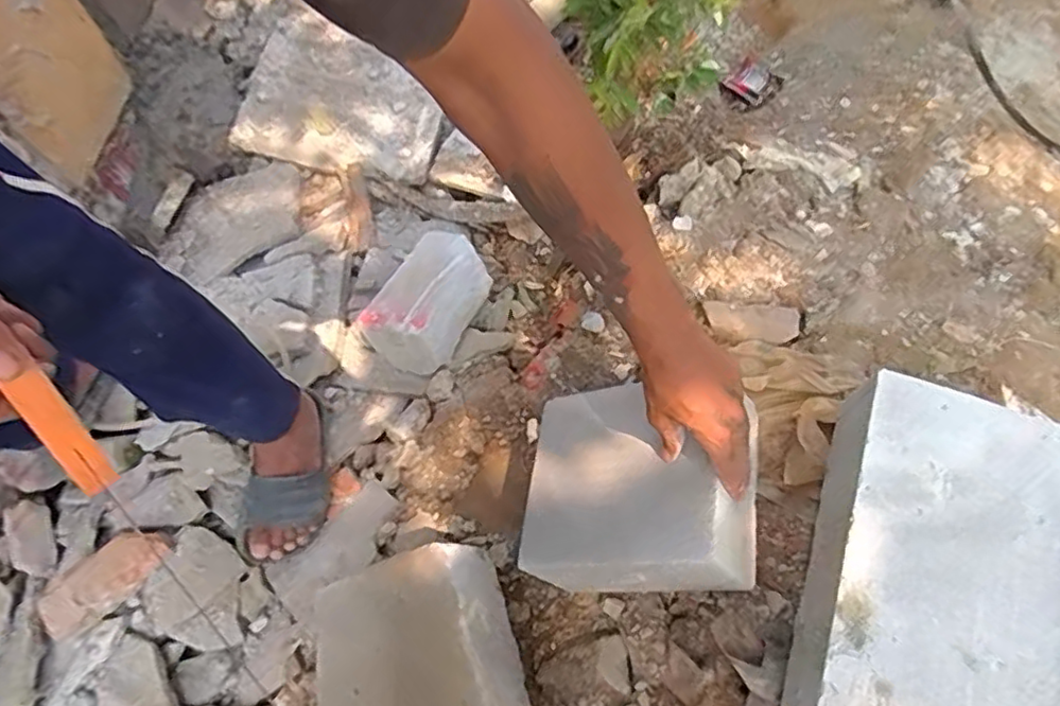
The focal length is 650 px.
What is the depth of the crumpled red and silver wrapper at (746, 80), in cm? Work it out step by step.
Edges: (725, 76), (763, 102)
Physical span ≈ 7.6 cm
Span in the image = √((763 − 725)² + (102 − 76)²) = 46 px
Distance = focal length × physical span / span in the image = 650 × 7.6 / 46 = 107.4 cm
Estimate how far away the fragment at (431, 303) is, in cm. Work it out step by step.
Edges: (474, 247), (384, 360)
Physical span ≈ 21.4 cm
Span in the image = √((474 − 384)² + (360 − 247)²) = 144 px
Distance = focal length × physical span / span in the image = 650 × 21.4 / 144 = 96.6 cm
